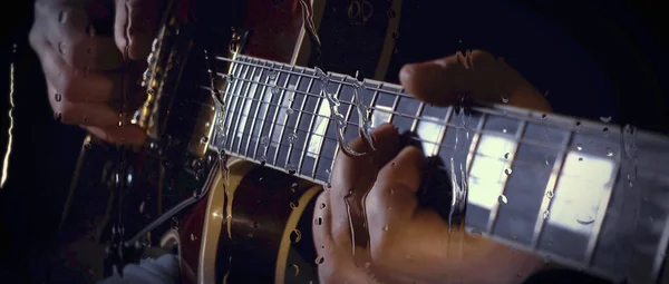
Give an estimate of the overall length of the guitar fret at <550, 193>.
46mm

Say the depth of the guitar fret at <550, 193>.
262mm

